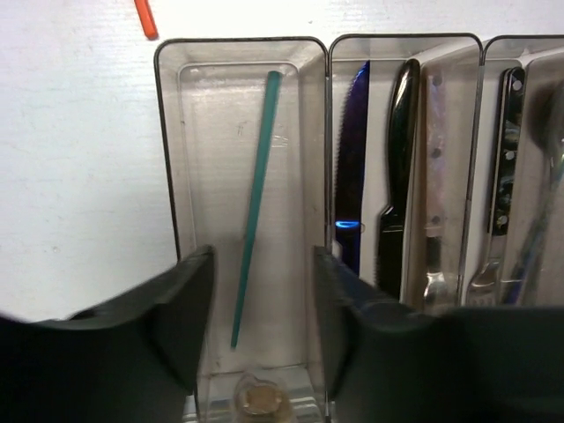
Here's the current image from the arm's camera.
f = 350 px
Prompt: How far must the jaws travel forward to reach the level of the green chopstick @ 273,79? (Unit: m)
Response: 0.119 m

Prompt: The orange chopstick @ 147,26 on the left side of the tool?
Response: Yes

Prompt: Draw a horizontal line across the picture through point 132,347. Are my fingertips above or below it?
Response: Above

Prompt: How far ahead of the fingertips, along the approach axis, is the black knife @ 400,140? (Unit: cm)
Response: 10.2 cm

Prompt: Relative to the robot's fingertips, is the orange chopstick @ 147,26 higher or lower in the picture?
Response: Higher

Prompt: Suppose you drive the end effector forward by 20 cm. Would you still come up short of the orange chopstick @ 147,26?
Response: No

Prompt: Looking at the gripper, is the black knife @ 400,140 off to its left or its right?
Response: Right

